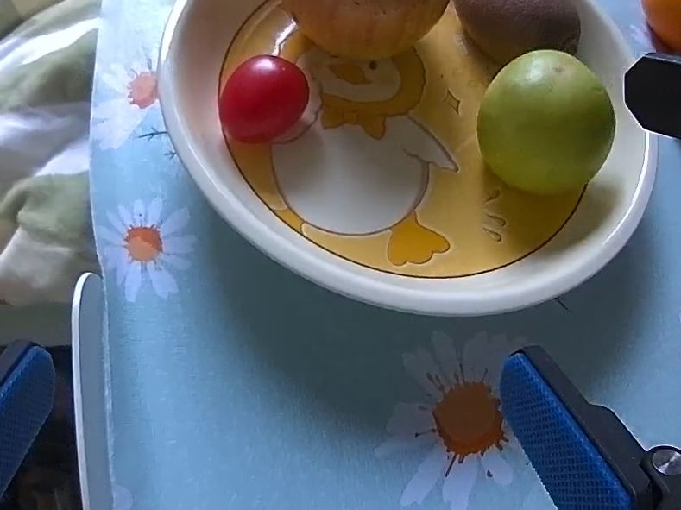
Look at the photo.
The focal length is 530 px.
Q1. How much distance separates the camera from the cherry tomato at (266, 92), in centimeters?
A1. 18.7 cm

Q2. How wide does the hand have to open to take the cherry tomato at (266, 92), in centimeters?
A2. 3.2 cm

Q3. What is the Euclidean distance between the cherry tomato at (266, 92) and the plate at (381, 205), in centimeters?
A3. 5.8 cm

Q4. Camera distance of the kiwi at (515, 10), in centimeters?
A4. 19.8 cm

